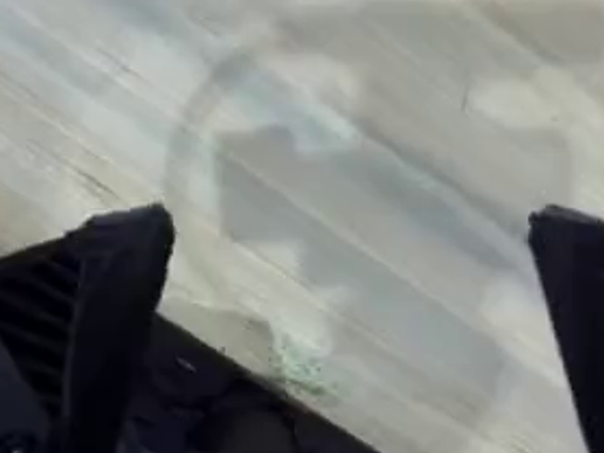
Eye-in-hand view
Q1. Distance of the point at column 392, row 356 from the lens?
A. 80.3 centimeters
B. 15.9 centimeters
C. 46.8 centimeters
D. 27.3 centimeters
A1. C

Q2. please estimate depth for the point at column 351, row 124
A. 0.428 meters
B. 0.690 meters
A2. A

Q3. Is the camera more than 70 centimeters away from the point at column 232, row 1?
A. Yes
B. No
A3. B

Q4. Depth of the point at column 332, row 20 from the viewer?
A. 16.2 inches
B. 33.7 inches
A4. A

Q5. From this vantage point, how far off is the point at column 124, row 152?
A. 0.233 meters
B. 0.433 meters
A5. B

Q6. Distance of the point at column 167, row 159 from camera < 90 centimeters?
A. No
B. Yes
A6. B

